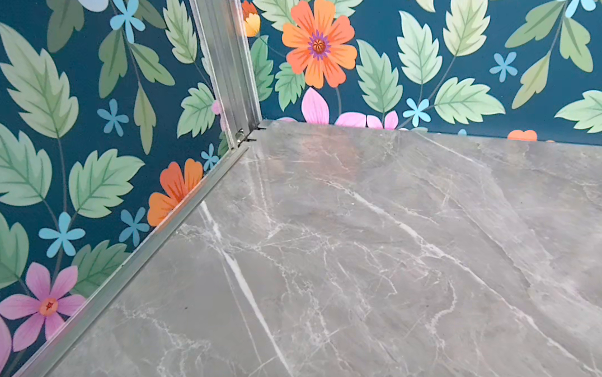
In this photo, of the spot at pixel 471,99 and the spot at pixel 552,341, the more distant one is the spot at pixel 471,99.
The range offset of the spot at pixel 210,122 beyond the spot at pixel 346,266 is 22.2 centimeters.
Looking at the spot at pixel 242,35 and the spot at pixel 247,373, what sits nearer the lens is the spot at pixel 247,373.
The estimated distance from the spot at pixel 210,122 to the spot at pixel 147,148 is 9.6 centimeters.
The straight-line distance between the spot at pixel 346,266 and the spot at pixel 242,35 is 32.6 centimeters.
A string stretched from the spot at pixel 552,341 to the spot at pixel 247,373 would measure 17.8 centimeters.
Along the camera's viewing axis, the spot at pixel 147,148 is 41.0 centimeters out.
